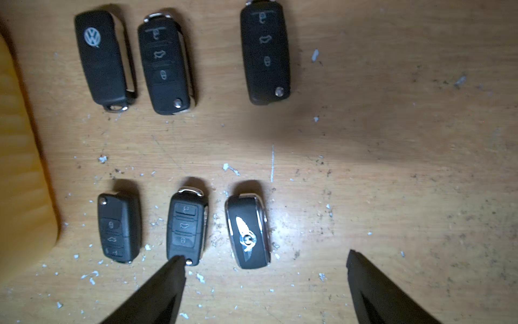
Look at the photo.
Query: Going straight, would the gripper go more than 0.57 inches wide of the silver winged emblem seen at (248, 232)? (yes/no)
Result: Yes.
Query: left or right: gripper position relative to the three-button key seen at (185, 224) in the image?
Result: Right.
